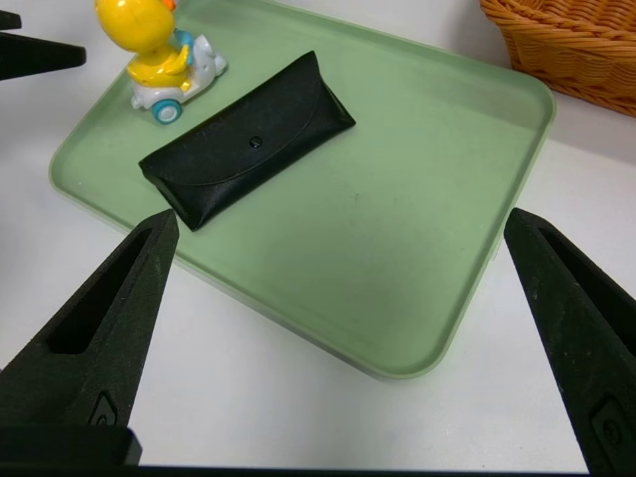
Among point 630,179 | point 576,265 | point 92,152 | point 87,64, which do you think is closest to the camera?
point 576,265

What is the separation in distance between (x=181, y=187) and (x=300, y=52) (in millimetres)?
184

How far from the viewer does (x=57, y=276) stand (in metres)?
0.358

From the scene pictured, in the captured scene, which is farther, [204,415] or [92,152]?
[92,152]

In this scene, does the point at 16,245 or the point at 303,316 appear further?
the point at 16,245

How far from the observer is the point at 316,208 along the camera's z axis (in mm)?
347

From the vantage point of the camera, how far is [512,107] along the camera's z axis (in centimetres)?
35.9

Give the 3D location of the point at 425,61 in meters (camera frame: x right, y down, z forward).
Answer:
(0.096, -0.159, 0.390)

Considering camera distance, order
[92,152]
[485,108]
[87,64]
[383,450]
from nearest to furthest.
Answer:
[383,450] → [485,108] → [92,152] → [87,64]

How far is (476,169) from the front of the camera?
34.2cm

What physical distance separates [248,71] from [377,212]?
0.196 m

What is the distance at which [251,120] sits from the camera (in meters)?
0.342

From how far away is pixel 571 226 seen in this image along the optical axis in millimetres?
317

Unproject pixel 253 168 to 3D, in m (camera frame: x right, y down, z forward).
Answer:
(-0.051, -0.055, 0.336)

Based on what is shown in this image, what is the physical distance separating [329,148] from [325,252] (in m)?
0.094

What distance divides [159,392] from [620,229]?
0.352m

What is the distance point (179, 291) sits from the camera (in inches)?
13.31

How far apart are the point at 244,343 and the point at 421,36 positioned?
0.318 metres

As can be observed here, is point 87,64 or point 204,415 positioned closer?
point 204,415

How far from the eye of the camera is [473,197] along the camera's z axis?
1.094 ft

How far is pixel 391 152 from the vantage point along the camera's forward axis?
1.176 feet

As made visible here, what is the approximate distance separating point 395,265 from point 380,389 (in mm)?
89

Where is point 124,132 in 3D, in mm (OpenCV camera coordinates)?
(-186, -102, 406)
